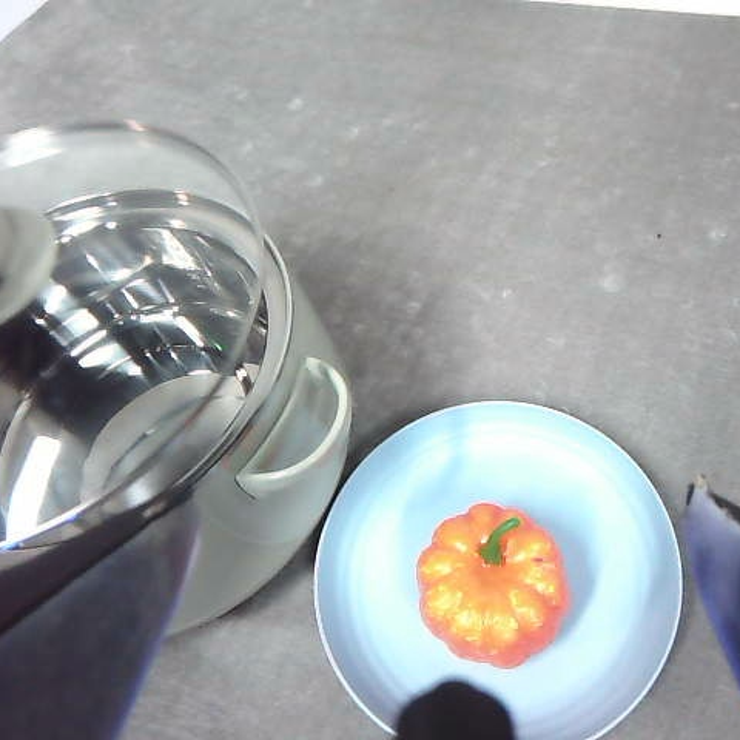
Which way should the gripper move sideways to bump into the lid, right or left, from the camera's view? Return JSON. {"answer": "left"}
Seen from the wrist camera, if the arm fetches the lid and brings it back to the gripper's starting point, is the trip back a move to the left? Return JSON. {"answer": "no"}
